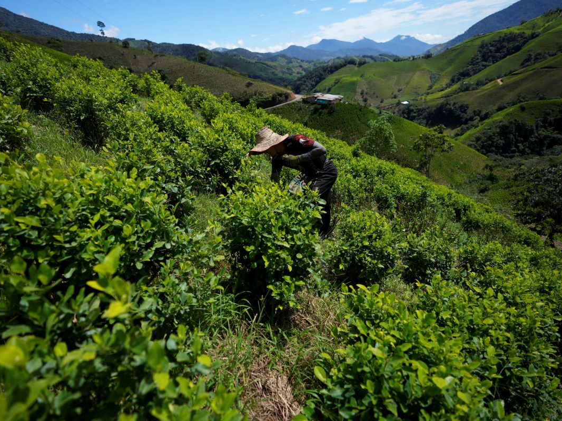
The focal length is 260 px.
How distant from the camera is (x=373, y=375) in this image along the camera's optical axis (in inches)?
73.0

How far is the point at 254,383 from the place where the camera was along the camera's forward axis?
7.73 feet

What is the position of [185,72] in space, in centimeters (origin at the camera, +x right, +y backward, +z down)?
(-2918, -7857, -4194)

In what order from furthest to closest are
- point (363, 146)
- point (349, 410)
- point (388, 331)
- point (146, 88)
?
point (363, 146)
point (146, 88)
point (388, 331)
point (349, 410)

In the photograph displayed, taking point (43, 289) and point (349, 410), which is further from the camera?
point (349, 410)

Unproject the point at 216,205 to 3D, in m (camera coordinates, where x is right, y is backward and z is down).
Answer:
(-1.21, -4.86, -0.09)

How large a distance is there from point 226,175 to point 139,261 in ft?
12.6

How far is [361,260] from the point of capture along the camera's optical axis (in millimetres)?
4159

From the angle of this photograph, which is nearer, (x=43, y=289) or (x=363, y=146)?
(x=43, y=289)

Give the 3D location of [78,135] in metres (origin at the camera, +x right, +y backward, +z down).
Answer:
(-4.74, -5.96, -1.76)

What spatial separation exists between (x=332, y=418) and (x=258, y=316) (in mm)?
1376

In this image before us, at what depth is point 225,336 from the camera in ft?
8.54

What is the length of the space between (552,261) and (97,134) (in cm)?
1391

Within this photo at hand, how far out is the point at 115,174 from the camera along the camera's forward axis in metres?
2.61

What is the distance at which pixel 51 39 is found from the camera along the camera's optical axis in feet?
244

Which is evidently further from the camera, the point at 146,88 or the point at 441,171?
the point at 441,171

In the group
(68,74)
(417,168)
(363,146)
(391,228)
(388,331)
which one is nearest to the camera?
(388,331)

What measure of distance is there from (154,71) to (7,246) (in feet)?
51.2

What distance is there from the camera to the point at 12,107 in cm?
381

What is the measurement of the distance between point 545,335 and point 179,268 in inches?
187

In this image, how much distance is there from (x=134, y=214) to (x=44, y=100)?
19.3 ft

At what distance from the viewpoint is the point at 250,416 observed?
2.10 m

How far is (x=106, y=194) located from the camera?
223cm
